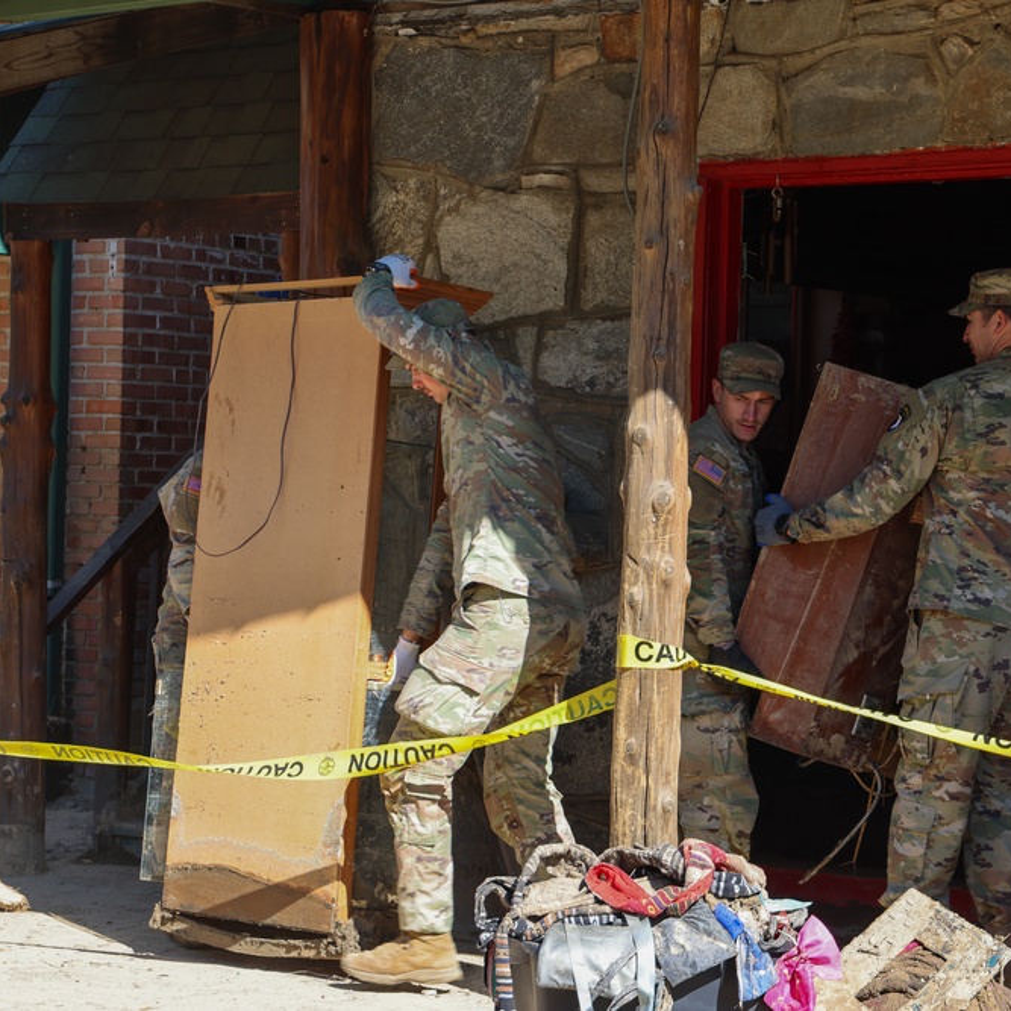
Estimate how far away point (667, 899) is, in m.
9.414
